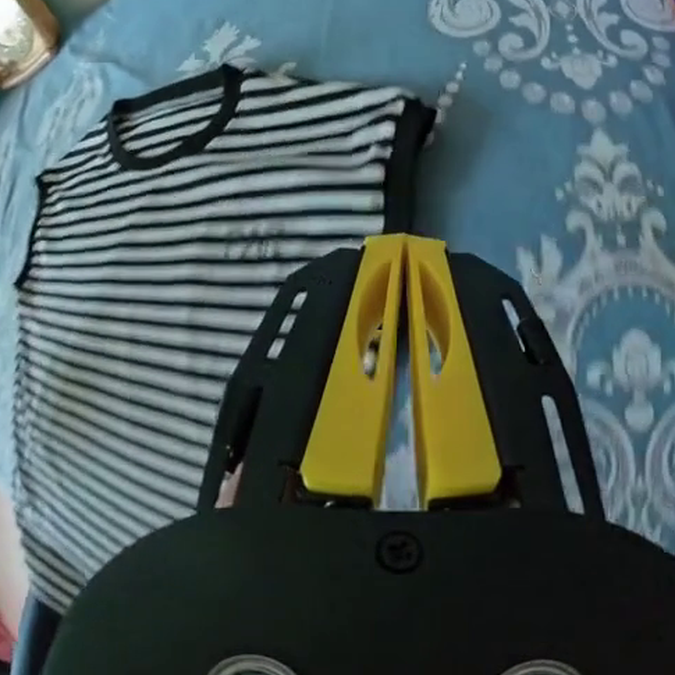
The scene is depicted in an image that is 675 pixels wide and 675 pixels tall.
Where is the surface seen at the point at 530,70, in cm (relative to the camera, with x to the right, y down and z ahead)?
(15.7, -21.6, 24.3)

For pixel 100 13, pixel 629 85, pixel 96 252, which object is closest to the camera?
pixel 629 85

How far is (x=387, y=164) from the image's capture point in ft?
0.891

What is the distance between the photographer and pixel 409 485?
26.7 centimetres

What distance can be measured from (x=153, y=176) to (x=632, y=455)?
0.530 m

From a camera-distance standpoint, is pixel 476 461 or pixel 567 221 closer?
pixel 476 461

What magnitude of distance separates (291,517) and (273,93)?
1.262 feet

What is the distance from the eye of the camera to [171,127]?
0.411 m

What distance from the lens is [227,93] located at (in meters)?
0.355

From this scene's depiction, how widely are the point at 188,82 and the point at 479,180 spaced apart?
375mm

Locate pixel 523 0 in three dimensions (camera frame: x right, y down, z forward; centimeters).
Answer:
(16.8, -31.0, 24.4)

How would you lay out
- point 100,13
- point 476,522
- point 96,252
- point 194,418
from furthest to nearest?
point 100,13 → point 96,252 → point 194,418 → point 476,522

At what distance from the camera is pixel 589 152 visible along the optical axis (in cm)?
22.3

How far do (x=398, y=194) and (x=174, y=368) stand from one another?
26.2 cm

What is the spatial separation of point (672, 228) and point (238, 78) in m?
0.427

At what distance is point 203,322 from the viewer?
35.7 centimetres

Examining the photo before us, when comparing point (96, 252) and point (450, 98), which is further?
point (96, 252)

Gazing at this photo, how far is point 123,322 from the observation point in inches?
16.11

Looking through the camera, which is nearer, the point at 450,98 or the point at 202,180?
the point at 450,98

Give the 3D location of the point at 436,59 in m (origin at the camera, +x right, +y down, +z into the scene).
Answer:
(0.082, -0.245, 0.279)

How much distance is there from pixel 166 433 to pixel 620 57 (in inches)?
21.11

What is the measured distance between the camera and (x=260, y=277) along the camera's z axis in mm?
331

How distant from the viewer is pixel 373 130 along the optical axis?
0.279m
